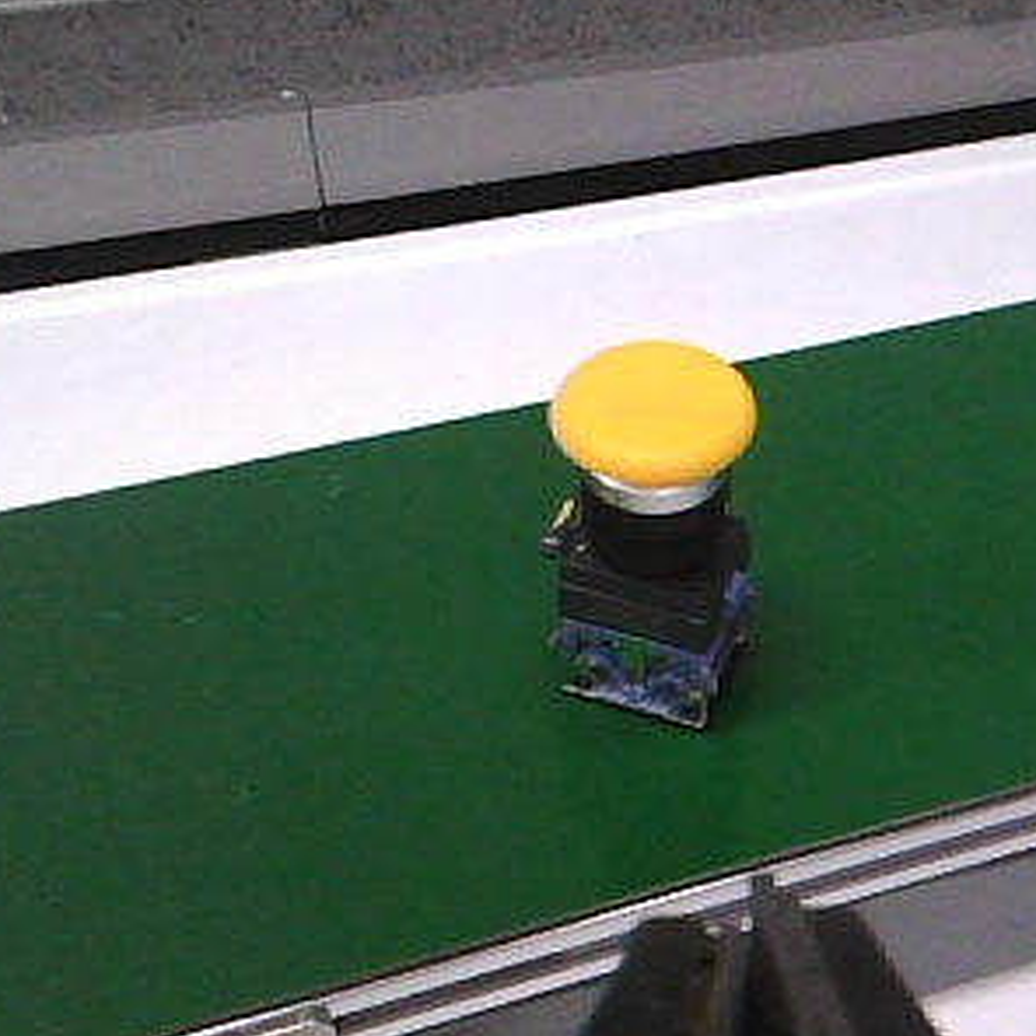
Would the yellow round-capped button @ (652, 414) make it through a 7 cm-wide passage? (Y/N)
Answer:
Y
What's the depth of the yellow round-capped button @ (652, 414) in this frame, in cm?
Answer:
It's 30.5 cm away.
